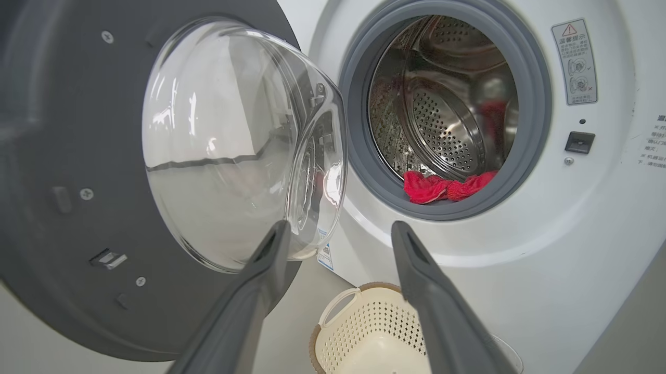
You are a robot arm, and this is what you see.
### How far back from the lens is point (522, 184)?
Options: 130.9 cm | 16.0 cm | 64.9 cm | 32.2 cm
32.2 cm

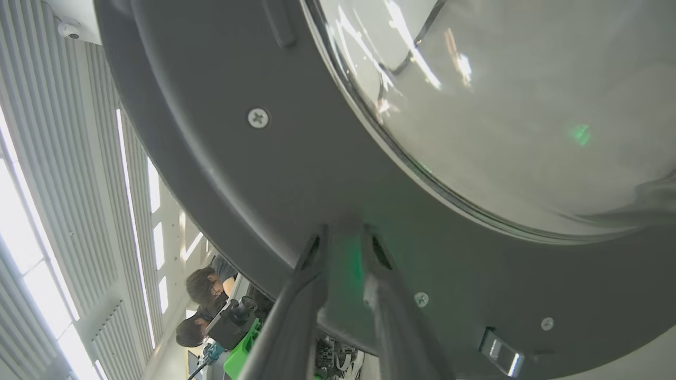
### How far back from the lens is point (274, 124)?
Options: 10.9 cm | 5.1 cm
10.9 cm

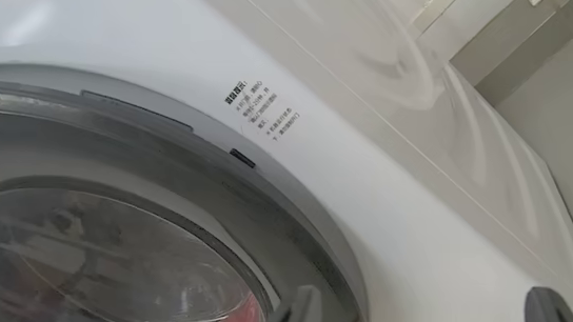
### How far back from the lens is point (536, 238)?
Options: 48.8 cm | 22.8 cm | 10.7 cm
48.8 cm

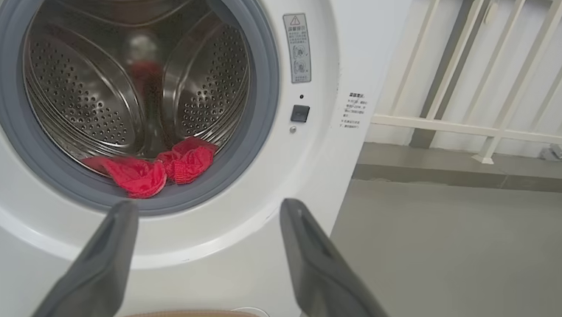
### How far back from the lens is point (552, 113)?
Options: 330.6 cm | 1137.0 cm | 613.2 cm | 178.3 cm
178.3 cm

